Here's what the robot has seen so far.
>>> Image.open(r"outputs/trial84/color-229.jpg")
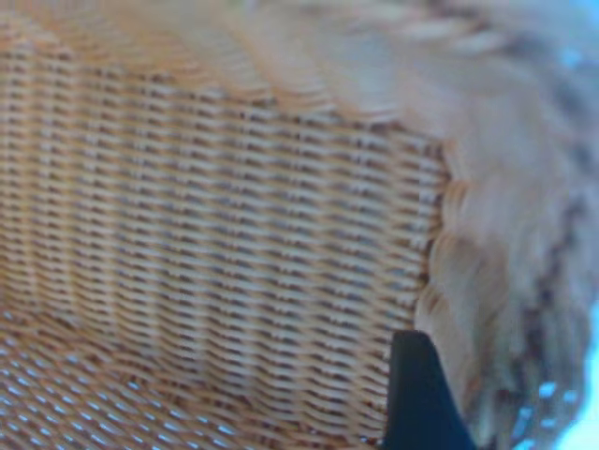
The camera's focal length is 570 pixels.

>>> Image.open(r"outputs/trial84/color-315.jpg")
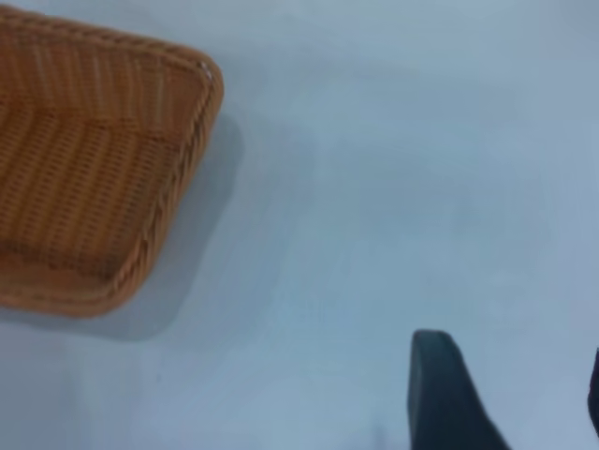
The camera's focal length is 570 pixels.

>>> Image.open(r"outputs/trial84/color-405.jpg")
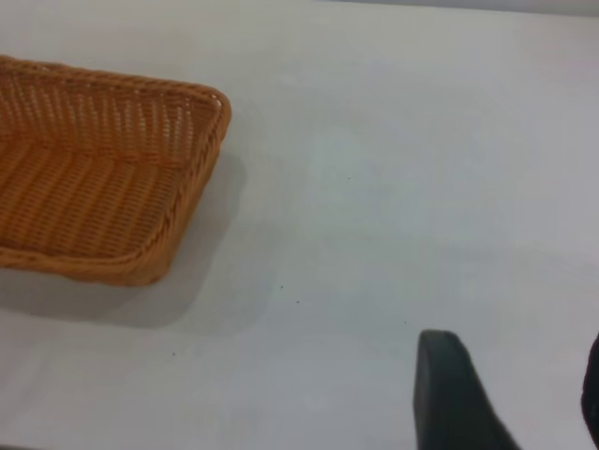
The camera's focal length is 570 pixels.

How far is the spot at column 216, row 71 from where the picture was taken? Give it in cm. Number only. 65.0
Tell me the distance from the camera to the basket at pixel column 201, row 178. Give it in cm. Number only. 45.5
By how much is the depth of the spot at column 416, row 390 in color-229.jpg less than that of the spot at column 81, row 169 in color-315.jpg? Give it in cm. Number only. 35.3
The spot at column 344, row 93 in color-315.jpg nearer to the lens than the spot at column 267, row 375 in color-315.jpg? no
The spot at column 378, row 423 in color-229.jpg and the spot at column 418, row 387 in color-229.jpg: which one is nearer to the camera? spot at column 418, row 387 in color-229.jpg
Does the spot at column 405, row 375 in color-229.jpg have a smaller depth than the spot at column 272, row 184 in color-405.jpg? yes
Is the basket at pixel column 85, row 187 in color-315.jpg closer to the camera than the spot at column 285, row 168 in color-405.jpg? yes
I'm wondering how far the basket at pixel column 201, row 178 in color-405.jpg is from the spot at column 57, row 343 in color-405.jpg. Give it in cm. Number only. 17.8
